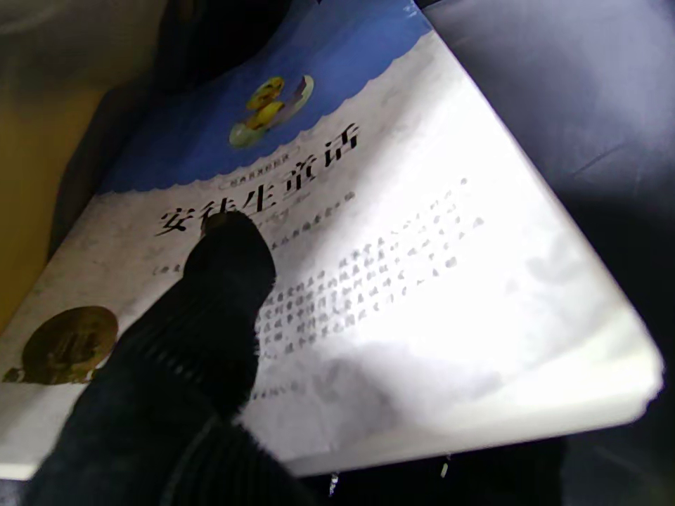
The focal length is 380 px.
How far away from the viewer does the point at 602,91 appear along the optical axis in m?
0.142

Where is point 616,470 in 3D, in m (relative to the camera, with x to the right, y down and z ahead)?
(0.079, 0.062, 0.117)

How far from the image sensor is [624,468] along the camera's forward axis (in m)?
0.115

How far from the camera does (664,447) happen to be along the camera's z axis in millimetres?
112

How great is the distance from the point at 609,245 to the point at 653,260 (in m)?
0.011

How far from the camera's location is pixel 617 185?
0.133 meters

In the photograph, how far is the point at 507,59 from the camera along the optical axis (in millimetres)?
168

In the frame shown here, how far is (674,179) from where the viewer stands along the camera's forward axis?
0.124 metres

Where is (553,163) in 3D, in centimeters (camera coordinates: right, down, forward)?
(7.6, -3.2, 14.6)

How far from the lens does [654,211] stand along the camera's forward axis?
0.125 meters

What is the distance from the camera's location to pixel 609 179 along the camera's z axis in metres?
0.135

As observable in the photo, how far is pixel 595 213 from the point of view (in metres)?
0.134

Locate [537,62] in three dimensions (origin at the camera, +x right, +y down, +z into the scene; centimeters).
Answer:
(7.7, -7.4, 16.0)
